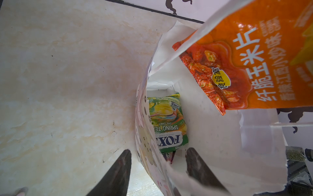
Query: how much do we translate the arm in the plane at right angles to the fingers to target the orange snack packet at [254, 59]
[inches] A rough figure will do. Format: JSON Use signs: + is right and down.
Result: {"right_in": 4, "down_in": -3}
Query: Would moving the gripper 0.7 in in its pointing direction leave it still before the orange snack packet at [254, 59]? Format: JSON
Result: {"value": true}
